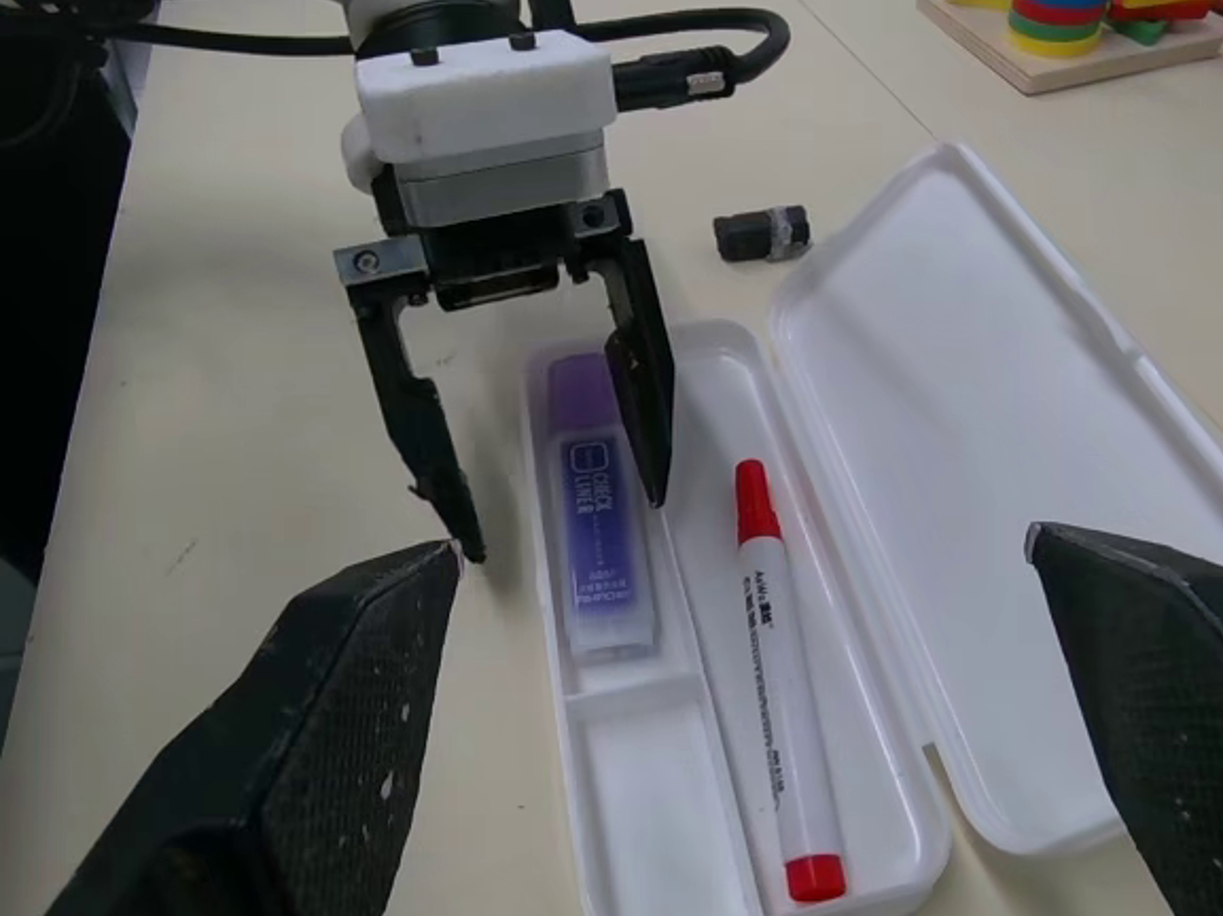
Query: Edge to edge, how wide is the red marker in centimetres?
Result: 1.5
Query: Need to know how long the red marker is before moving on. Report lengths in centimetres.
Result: 13.5
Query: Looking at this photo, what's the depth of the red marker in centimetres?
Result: 24.5
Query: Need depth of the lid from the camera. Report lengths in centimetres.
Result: 21.8
